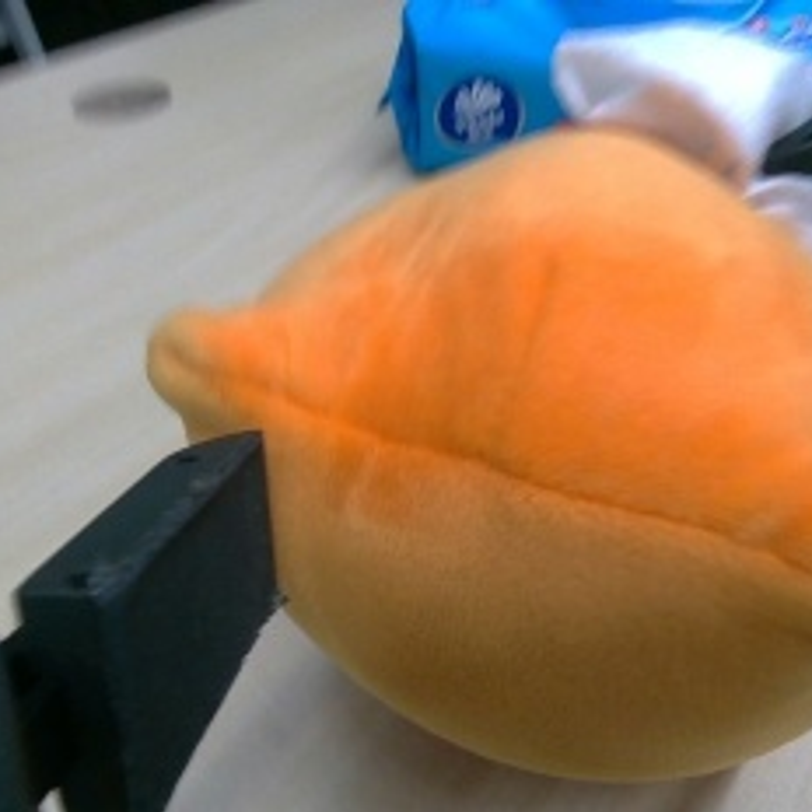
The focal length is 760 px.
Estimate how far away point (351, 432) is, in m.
0.094
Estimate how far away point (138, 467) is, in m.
0.213
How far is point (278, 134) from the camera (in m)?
0.368
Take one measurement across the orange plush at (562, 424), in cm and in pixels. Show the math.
True size: about 9.6 cm
Edge pixels: (428, 183), (747, 758)
Size in the image = sqrt((747 - 428)^2 + (758 - 183)^2) = 658 px
